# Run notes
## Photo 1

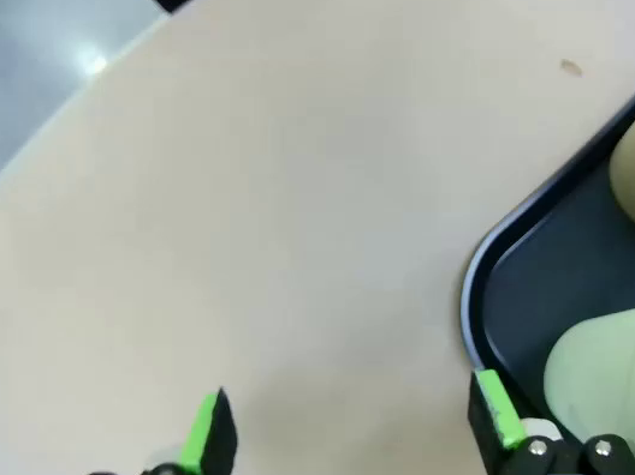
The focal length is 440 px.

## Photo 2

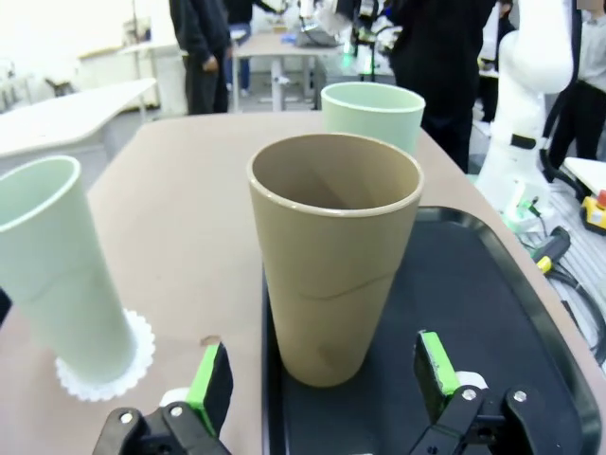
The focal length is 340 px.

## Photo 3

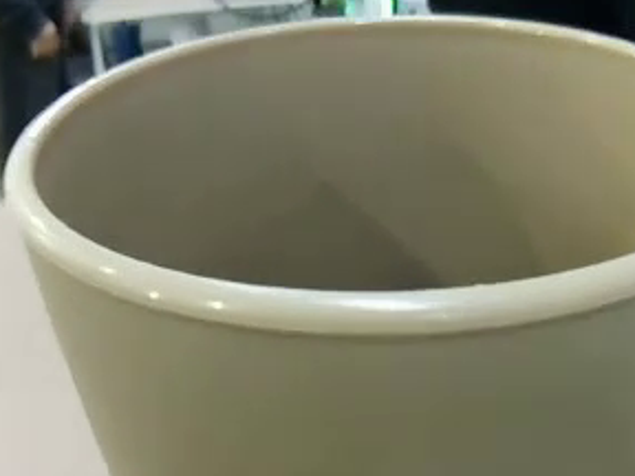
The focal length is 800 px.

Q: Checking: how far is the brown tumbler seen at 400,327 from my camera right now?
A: Looks like 0.05 metres.
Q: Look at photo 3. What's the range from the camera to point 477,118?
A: Around 0.11 metres.
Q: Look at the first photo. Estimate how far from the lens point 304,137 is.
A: The camera is 0.27 metres from point 304,137.
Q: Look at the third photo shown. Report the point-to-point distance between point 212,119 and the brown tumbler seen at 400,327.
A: Around 0.06 metres.
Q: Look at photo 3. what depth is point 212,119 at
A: It's 0.11 metres away.
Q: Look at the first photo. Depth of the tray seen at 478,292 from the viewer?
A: I'd say 0.23 metres.
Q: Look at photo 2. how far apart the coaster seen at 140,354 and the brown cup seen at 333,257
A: 0.20 metres or so.
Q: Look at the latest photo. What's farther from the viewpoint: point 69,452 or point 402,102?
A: Farther: point 69,452
